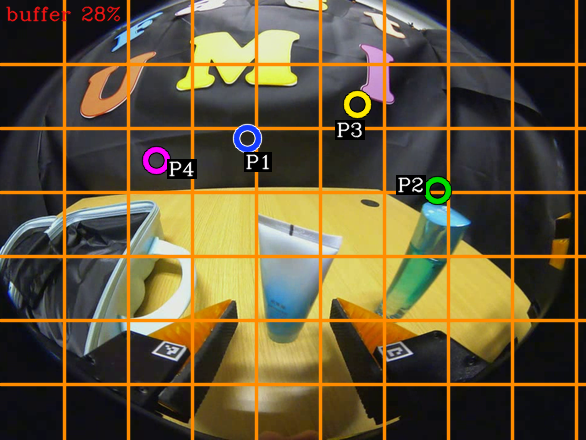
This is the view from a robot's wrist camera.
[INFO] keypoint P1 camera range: 48.8 cm
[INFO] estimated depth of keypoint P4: 43.9 cm
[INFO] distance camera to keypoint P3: 49.5 cm
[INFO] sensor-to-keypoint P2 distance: 57.0 cm
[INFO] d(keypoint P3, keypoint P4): 63.8 cm
